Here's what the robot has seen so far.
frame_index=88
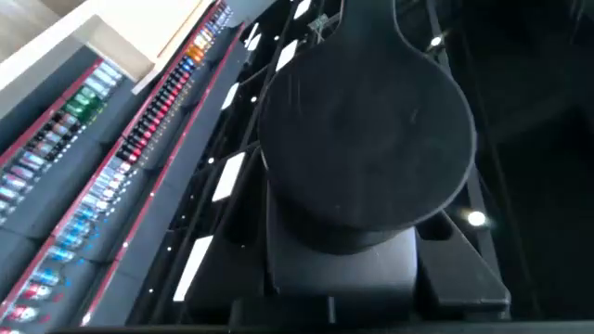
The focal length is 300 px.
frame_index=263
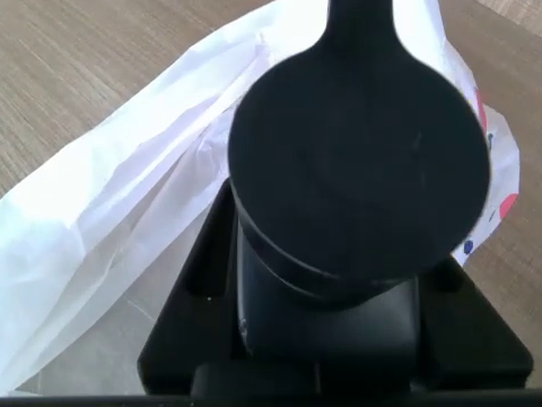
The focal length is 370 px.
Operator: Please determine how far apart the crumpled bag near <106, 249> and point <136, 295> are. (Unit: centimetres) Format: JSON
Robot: {"estimate_cm": 3}
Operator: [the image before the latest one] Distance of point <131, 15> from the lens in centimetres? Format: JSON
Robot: {"estimate_cm": 85}
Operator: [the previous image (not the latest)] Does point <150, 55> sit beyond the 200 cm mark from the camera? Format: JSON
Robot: {"estimate": false}
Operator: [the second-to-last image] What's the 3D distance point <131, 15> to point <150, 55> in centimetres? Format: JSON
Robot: {"estimate_cm": 14}
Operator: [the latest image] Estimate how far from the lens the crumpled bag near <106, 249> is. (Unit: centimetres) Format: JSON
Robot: {"estimate_cm": 22}
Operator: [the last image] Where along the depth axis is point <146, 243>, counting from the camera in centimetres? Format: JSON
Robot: {"estimate_cm": 23}
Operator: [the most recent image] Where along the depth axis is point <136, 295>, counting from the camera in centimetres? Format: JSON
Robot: {"estimate_cm": 22}
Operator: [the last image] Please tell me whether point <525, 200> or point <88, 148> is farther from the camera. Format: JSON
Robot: {"estimate": "point <525, 200>"}
